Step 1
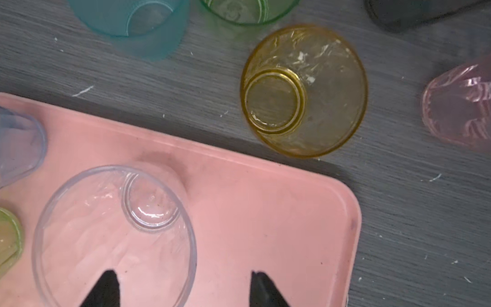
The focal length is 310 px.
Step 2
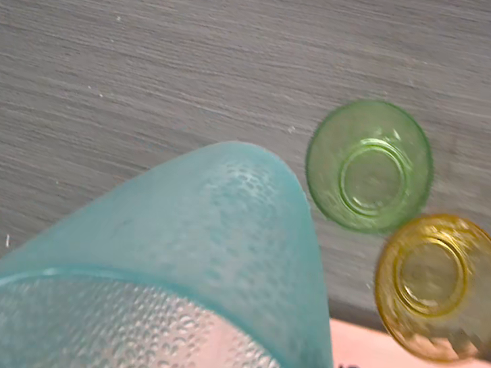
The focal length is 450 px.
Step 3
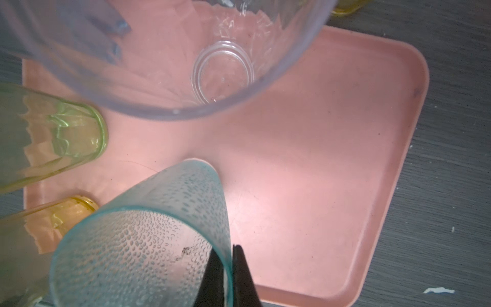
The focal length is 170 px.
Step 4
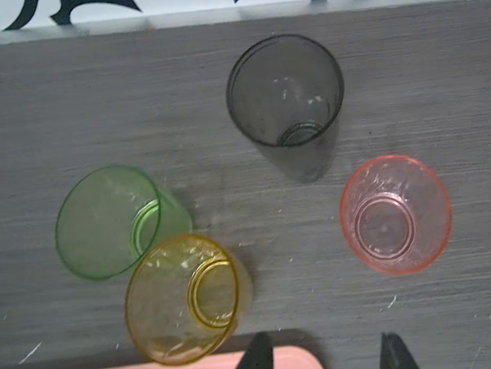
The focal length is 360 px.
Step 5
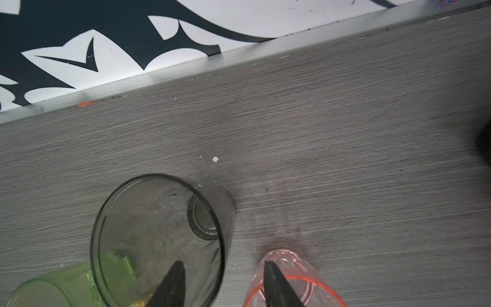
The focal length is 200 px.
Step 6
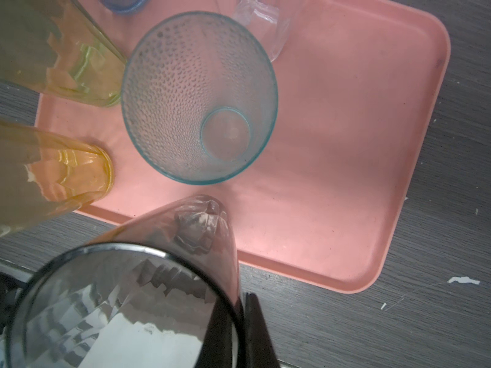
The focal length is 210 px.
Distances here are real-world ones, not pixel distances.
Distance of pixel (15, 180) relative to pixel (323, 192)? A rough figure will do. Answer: 24 cm.
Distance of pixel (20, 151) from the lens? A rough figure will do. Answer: 13 cm.
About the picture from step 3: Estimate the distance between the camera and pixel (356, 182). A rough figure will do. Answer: 18 cm.
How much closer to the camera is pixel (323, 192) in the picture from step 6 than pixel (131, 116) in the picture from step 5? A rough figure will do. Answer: 5 cm.
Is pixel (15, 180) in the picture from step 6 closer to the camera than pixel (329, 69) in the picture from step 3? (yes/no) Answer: Yes.
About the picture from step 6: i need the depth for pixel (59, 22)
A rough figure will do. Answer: 13 cm.
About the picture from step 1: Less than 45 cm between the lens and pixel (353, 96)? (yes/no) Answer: Yes.
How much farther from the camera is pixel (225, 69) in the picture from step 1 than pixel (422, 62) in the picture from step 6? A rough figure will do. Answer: 8 cm.
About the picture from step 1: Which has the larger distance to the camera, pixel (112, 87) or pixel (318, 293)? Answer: Pixel (318, 293).
